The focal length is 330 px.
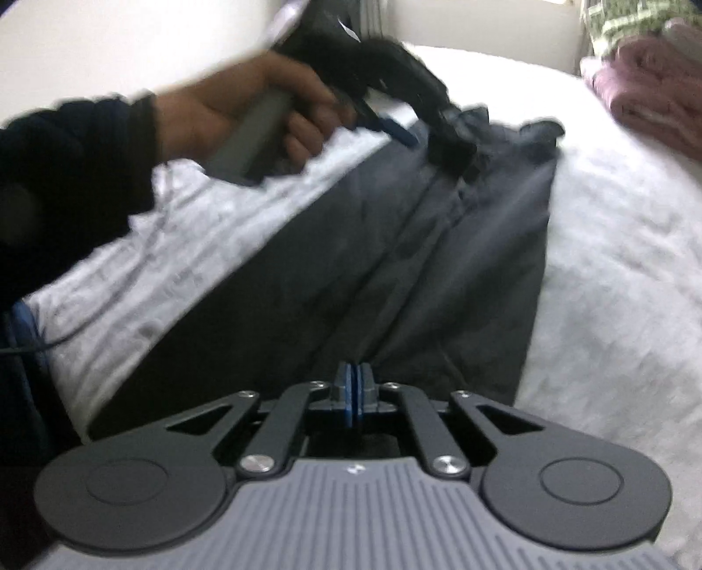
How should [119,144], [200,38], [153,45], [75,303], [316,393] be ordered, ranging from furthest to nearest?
[200,38]
[153,45]
[75,303]
[119,144]
[316,393]

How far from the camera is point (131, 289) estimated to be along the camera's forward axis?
0.258m

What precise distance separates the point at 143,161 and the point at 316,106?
4.99 inches

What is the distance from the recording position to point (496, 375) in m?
0.177

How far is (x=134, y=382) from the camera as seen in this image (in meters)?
0.191

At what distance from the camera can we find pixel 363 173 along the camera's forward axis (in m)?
0.346

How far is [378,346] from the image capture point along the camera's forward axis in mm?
202

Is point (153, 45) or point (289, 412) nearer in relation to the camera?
point (289, 412)

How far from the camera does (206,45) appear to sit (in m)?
1.423

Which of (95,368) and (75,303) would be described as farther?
(75,303)

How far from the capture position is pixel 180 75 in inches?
55.08

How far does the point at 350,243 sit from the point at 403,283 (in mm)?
61

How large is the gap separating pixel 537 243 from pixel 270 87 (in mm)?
246

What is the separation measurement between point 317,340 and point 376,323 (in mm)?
40

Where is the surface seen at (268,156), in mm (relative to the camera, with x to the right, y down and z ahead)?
(-59, -94, 208)

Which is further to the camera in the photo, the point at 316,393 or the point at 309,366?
the point at 309,366

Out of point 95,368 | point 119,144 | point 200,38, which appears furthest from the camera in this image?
point 200,38

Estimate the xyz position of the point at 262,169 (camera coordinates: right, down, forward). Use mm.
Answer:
(-63, -85, 209)

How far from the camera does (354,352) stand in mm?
199

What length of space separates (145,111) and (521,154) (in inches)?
15.77

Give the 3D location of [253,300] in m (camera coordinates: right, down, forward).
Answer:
(-0.074, 0.006, 0.233)

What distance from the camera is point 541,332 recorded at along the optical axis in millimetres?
196

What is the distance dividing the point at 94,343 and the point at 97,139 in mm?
176
